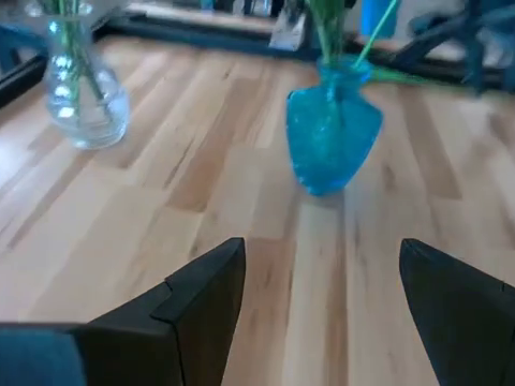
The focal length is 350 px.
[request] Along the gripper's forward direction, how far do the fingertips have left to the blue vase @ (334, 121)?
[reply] approx. 20.5 cm
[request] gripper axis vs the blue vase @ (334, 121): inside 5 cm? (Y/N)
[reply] Y
